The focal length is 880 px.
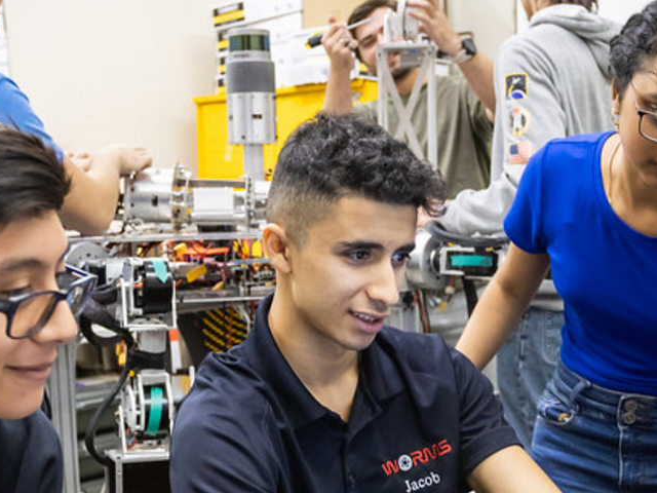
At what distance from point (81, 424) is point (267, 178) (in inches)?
42.7

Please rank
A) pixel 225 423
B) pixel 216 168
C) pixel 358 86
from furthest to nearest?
pixel 216 168
pixel 358 86
pixel 225 423

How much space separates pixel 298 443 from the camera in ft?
3.75

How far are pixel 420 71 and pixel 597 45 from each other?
0.50m

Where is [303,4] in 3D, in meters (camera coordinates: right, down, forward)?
(-0.11, -1.09, 3.99)

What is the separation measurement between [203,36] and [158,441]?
3156 millimetres

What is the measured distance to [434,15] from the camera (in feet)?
7.63

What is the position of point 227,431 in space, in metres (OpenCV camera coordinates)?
(-0.12, 0.22, 1.04)

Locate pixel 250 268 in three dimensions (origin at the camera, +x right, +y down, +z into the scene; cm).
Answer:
(-19, 5, 216)

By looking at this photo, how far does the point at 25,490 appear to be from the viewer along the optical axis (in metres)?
1.09

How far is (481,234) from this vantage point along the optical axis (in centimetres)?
213

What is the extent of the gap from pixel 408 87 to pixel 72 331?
2124 mm

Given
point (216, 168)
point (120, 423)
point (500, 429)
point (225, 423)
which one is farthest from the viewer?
point (216, 168)

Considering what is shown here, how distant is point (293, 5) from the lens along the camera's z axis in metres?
4.05

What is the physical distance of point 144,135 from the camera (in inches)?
177

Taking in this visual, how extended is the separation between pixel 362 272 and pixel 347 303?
0.05 meters

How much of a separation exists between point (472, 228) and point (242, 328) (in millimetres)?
649

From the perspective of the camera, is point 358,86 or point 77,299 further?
point 358,86

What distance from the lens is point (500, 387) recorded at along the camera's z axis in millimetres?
2160

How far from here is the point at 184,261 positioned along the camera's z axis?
2.22m

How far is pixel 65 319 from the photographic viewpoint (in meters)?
0.90

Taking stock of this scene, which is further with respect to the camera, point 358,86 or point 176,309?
point 358,86

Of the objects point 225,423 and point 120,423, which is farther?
point 120,423
